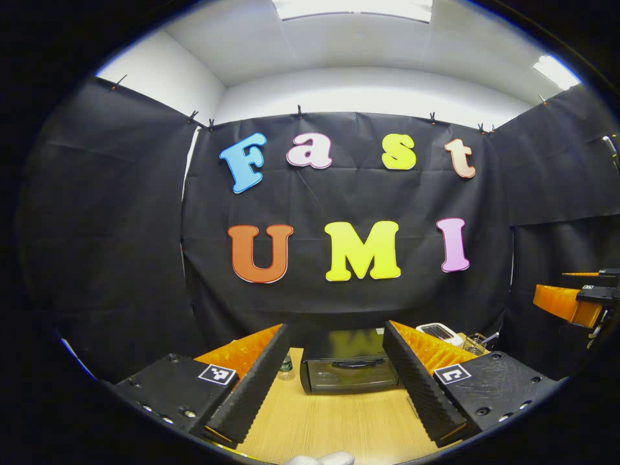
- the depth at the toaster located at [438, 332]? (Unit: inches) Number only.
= 20.4
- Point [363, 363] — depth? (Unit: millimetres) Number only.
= 396
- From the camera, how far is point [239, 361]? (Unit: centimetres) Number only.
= 8.6
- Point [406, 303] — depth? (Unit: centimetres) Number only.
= 78.7
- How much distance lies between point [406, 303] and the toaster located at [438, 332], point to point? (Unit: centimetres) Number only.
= 27.1
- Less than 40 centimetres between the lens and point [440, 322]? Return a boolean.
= false
